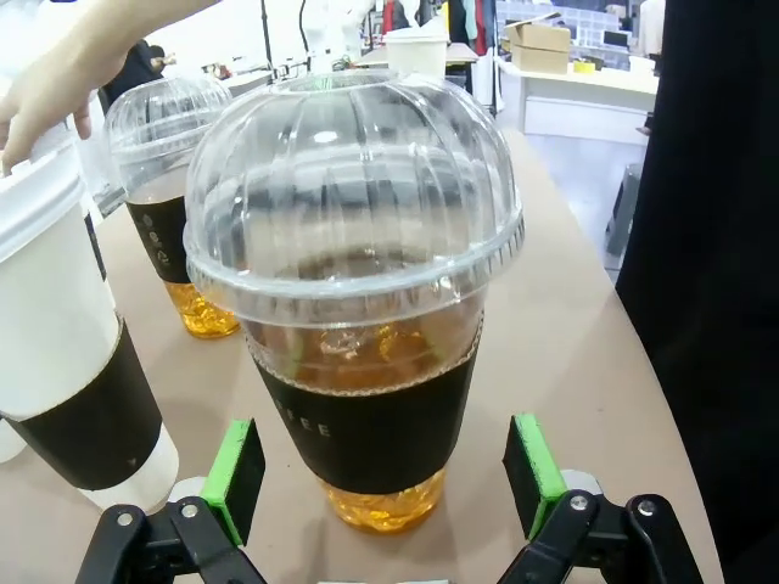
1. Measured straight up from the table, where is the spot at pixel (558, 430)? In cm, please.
0.0 centimetres
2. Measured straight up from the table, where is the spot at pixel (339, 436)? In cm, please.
9.1 centimetres
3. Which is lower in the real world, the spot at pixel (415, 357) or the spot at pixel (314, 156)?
The spot at pixel (415, 357)
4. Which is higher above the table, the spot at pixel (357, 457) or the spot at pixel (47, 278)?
The spot at pixel (47, 278)
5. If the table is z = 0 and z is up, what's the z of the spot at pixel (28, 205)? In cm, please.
16.3 centimetres
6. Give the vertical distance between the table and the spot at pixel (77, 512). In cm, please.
0.0 centimetres
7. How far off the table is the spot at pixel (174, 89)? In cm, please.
17.3 centimetres
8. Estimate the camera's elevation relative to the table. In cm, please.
19.3 centimetres
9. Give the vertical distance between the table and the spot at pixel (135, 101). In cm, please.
17.3 centimetres
